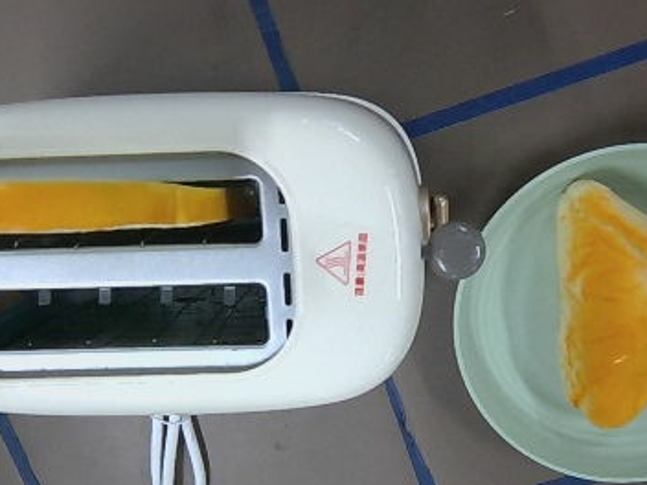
In this image, the depth of the small grey knob near (454, 248) is roughly 35 cm.
The estimated depth of the surface at (447, 45) from the camera is 47 cm.
The distance between the camera and the surface at (15, 68) comes out to 50 cm.
Going straight from the surface at (530, 311) to the small grey knob near (454, 248) covers 17 cm.
